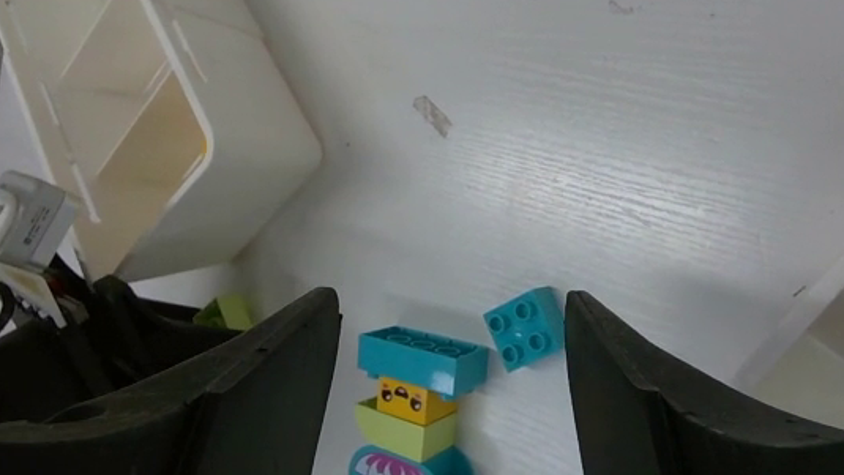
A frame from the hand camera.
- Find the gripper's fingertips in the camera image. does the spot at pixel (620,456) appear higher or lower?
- lower
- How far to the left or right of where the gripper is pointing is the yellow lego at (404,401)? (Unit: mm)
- left by 30 mm
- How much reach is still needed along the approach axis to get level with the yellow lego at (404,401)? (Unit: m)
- 0.055 m
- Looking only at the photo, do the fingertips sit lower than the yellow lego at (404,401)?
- no
